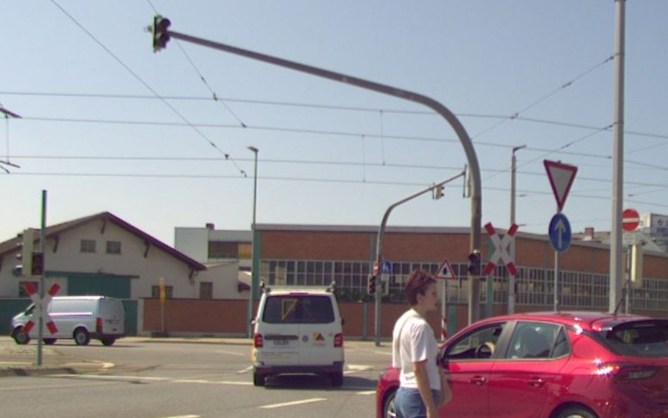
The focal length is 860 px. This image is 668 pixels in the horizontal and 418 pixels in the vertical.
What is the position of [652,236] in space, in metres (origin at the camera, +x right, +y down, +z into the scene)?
(8.10, 0.68, 21.24)

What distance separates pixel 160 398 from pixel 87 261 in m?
41.8

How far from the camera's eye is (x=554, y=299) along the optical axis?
46802 millimetres

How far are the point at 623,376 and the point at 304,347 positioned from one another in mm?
9881

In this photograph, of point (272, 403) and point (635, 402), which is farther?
point (272, 403)

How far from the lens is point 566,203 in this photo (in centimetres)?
1295

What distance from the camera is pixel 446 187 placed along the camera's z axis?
32.5 meters

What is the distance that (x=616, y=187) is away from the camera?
18.5 metres

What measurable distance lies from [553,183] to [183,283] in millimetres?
49015

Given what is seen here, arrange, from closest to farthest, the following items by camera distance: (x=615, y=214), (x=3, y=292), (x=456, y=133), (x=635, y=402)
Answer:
(x=635, y=402)
(x=615, y=214)
(x=456, y=133)
(x=3, y=292)

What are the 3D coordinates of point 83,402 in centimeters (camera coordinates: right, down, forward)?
(-448, 340, 1543)

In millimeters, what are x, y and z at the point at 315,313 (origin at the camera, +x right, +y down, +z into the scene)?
(-340, 2005, 16690)

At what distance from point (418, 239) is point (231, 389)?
25337 millimetres

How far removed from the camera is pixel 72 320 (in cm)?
3489

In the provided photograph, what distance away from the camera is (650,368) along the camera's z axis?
22.6ft

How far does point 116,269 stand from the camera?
5725 cm

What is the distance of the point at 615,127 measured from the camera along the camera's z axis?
736 inches

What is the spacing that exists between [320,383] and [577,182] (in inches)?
252

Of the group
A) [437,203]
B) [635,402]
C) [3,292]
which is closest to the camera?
[635,402]

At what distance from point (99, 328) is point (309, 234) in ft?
43.7

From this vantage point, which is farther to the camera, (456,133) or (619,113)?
(456,133)

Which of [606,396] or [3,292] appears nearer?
[606,396]

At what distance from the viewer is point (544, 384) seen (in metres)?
7.55
